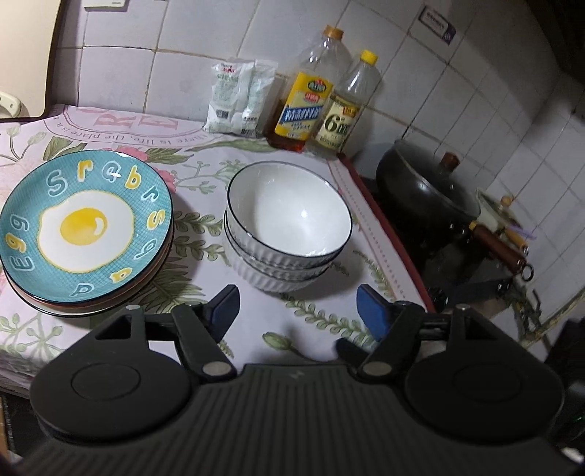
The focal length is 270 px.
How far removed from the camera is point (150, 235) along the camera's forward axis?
9.35 inches

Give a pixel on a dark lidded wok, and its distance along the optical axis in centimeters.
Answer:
[428,194], 44.8 centimeters

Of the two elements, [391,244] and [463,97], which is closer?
[391,244]

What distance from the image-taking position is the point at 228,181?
15.34 inches

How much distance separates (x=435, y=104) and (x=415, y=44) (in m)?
0.19

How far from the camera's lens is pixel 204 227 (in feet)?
1.03

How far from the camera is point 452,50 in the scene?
0.47 m

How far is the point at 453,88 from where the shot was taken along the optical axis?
21.88 inches

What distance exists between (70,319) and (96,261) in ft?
0.20

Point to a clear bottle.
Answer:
(347, 106)

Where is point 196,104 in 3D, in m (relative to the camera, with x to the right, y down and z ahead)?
(-0.188, -0.233, 0.462)

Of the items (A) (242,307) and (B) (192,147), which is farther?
(B) (192,147)

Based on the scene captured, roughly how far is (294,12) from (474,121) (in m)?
0.62

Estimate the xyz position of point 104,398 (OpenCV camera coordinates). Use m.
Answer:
(-0.042, 0.038, 0.040)

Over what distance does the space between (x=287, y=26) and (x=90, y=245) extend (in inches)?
17.86

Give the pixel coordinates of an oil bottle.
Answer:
(311, 95)

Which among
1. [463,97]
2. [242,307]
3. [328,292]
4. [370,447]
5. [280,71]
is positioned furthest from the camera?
[463,97]

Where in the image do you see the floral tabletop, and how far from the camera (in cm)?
(197, 172), 37.7 cm

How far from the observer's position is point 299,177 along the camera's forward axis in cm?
29.0

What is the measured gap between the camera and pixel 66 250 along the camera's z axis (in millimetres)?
191

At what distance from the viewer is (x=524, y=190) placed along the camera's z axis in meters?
0.78
